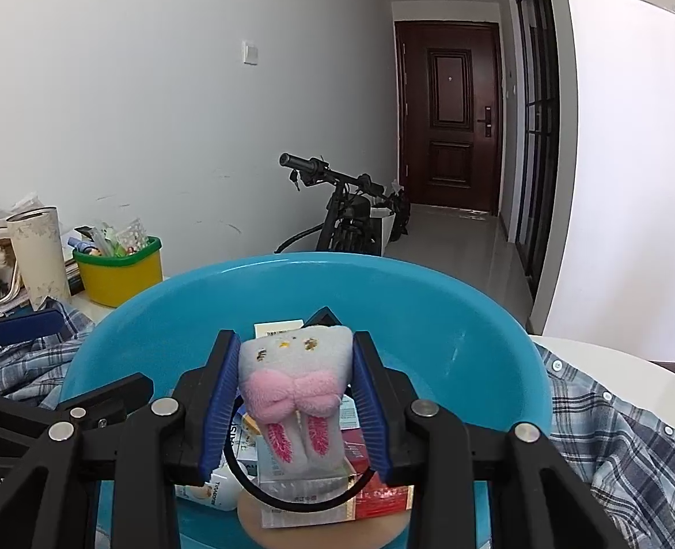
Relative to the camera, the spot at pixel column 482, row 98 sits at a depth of 11.0 feet.
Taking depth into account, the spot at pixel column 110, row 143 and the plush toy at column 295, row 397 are 2.9 feet apart.
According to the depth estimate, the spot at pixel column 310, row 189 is 6.1 feet from the camera.
